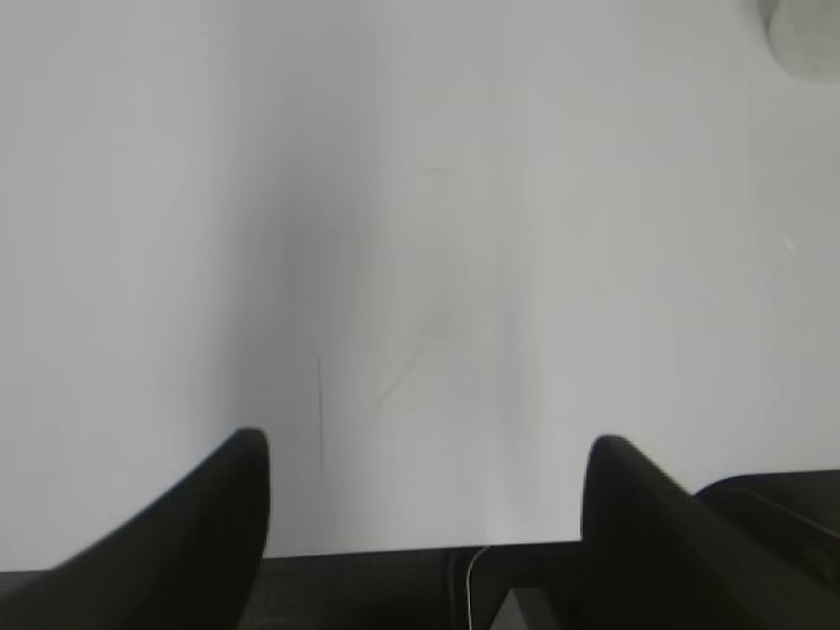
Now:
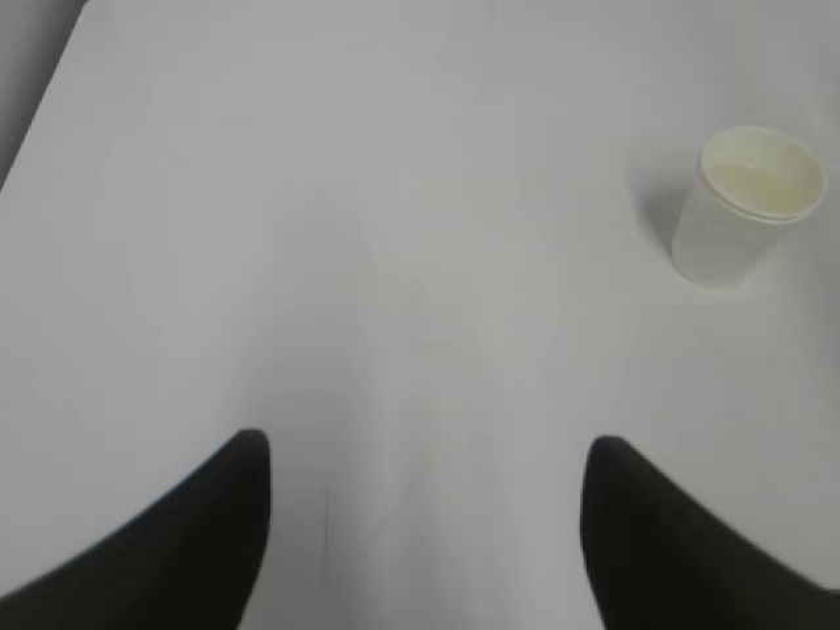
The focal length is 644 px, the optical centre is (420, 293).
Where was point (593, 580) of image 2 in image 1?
on the gripper
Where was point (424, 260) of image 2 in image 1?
[433, 51]
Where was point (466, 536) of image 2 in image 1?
[481, 417]
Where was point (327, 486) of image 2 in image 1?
[321, 360]
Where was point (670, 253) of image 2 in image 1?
[767, 38]
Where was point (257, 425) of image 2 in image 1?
[233, 286]
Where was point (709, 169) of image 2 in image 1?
out of view
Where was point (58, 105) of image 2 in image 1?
out of view
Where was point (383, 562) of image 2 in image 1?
[388, 446]
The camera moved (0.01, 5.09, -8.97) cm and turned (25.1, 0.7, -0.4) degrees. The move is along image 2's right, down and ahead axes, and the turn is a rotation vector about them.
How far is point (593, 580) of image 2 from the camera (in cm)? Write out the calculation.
Same point in image 1: it moves with the camera, so can't triangulate
Depth by eye ≈ 11.3 cm
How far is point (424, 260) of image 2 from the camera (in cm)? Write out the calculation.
Same point in image 1: (433, 51)
Lens distortion: small
With the camera's turn undone = (433, 51) rotated by (-25.1, -0.7, 0.4) degrees = (425, 344)
Disparity in y = 344 − 260 = 84 px
Pixels from centre = 344 − 293 = 51 px
Depth = (focal length × move down − pixels from centre × move ahead) ÷ disparity = (644 × 5.09 − 51 × (-8.97)) ÷ 84 = (3277.96 − (-457.47)) ÷ 84 = 3735.43 ÷ 84 = 44.5 cm
